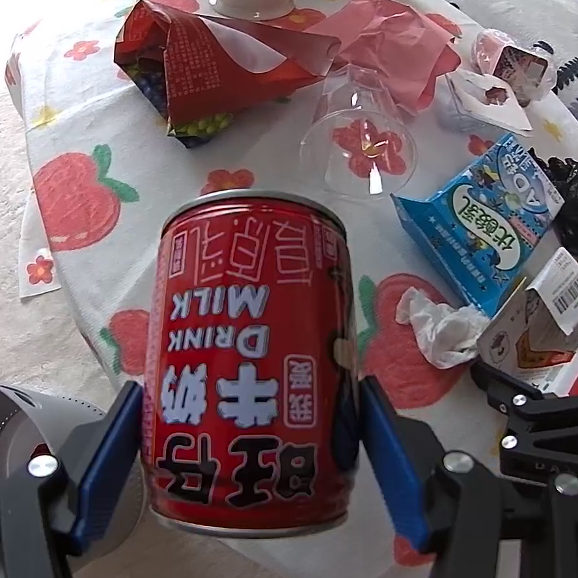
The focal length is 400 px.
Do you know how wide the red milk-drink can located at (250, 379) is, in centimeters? 5.5 centimeters.
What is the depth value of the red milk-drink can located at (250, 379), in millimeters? 89 millimeters.
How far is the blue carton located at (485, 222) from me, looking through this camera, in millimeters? 200 millimeters.
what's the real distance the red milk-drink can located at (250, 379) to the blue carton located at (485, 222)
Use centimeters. 18.3 centimeters.
